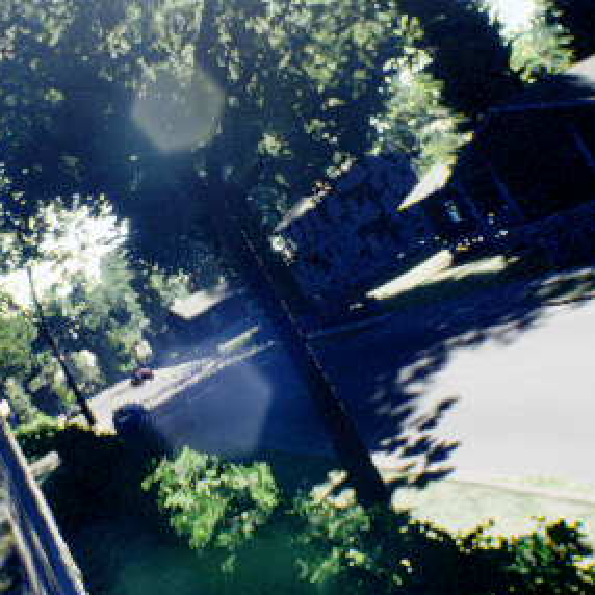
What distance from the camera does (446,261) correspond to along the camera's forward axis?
46.3 m

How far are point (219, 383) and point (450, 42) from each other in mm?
25079

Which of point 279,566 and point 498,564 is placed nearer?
point 498,564

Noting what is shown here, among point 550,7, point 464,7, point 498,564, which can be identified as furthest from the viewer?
point 550,7

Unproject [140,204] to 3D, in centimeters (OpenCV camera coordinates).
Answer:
(-1094, -643, 4433)

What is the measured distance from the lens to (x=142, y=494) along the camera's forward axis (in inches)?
588

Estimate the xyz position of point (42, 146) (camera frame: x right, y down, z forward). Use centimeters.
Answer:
(-1531, -904, 3733)

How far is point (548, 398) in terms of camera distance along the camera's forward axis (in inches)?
580

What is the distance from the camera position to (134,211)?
4635 centimetres

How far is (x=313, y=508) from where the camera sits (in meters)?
8.72

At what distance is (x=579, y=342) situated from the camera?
17187 mm

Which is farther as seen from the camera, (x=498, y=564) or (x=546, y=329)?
(x=546, y=329)

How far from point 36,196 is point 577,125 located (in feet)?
94.3

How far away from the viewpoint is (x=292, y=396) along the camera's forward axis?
27.8 meters

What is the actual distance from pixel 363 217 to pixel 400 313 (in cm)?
2755

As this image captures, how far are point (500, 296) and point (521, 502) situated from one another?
1620 centimetres

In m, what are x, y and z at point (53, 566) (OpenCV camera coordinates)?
(-2.02, 2.18, 5.41)

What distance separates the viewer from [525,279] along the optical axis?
27.4 metres

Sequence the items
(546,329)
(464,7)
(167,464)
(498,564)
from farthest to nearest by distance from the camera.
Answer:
(464,7), (546,329), (167,464), (498,564)

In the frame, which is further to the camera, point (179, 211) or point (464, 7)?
point (179, 211)

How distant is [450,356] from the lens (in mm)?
21635

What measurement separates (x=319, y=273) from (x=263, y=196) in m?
13.4

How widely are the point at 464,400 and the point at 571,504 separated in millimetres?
6787
